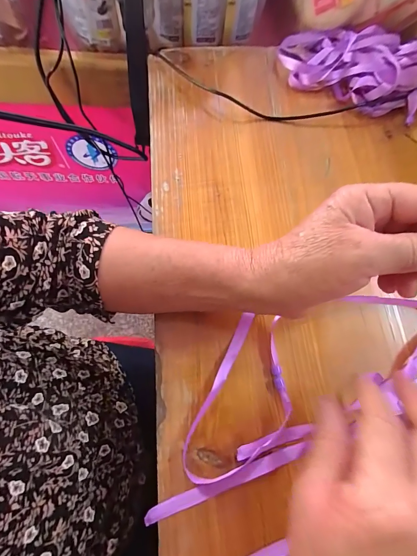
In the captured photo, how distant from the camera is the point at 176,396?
0.24m

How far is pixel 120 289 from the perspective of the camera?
23.4 centimetres

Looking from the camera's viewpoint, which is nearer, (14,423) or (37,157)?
(14,423)

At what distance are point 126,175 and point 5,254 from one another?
0.43 m

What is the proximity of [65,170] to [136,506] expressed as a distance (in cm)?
59.5

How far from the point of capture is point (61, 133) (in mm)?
514

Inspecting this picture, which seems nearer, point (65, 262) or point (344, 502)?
point (344, 502)

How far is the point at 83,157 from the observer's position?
57.8 cm

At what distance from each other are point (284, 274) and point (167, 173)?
0.20 metres

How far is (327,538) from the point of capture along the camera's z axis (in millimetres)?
133

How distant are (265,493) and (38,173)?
0.68 metres

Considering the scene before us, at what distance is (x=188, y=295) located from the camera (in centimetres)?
21.6

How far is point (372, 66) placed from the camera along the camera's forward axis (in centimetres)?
33.4

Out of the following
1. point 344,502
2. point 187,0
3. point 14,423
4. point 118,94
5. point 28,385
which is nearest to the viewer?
point 344,502

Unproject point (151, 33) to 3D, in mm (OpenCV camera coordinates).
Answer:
(-82, -351, 426)

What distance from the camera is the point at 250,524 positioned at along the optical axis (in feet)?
0.70

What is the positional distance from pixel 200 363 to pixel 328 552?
0.14m

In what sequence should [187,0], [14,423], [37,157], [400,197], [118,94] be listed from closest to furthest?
[400,197] < [14,423] < [187,0] < [118,94] < [37,157]

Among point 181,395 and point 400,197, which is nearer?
point 400,197

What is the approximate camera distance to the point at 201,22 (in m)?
0.40

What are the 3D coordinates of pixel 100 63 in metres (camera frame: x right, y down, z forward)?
(-0.145, -0.288, 0.400)

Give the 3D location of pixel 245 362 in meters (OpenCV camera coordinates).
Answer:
(0.032, 0.074, 0.253)

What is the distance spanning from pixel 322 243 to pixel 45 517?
0.28 m
